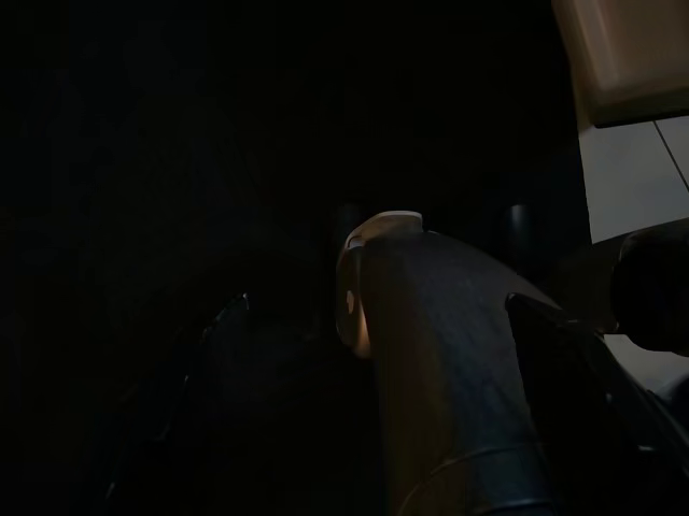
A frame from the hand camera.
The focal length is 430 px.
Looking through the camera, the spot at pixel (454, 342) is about 128 millimeters away.
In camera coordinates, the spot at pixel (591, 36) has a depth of 553 millimeters.
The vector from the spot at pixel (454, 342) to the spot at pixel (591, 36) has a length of 604 millimeters.
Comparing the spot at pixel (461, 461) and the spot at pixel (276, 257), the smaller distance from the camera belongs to the spot at pixel (461, 461).
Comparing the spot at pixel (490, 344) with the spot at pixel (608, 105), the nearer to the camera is the spot at pixel (490, 344).
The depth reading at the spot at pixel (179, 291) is 586 millimeters.
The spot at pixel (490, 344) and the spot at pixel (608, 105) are 607 millimeters apart.
